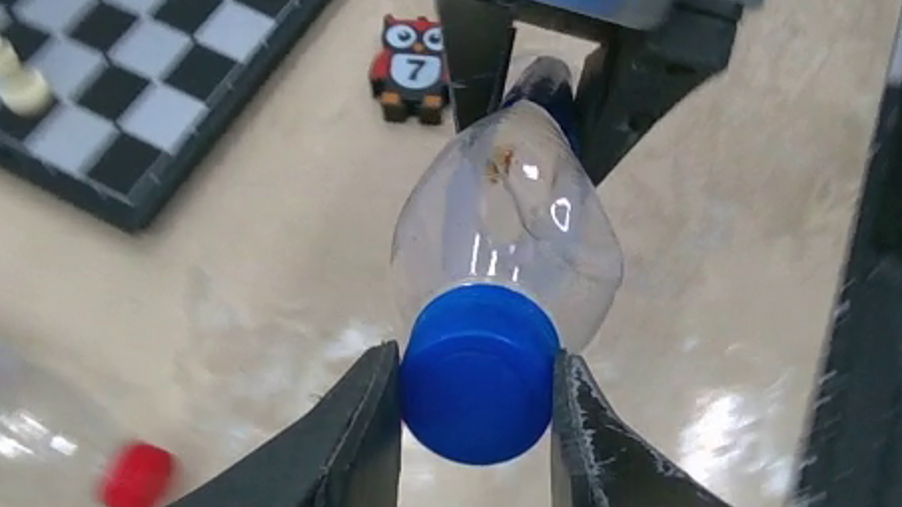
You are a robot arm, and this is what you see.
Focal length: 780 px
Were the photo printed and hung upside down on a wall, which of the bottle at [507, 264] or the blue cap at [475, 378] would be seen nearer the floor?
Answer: the bottle
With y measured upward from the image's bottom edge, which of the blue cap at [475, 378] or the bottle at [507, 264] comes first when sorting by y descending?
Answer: the bottle
